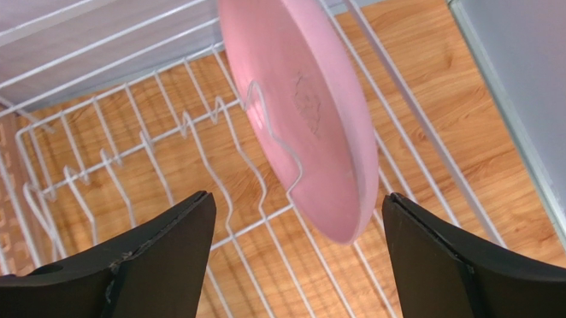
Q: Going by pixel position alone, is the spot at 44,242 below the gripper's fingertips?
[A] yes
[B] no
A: A
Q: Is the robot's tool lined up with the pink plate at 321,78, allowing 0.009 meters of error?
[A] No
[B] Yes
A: A
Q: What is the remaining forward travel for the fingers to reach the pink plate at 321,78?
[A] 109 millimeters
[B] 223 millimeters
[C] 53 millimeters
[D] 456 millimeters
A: C
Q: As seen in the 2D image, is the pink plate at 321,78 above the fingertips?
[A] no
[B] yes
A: B
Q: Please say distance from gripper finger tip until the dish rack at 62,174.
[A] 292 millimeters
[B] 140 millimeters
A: A
